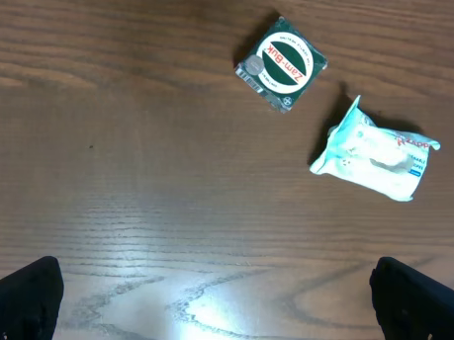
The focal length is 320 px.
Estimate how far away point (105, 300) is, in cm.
30.8
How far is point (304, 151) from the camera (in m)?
0.332
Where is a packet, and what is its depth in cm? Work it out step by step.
Position in the image: (375, 156)
Opposite edges: (329, 130), (419, 179)
Size in pixels = √((419 − 329)² + (179 − 130)²) = 102 px
True size ≈ 10.4 cm
Distance from the camera = focal length × true size / size in pixels = 320 × 10.4 / 102 = 32.6 cm
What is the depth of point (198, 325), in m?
0.324
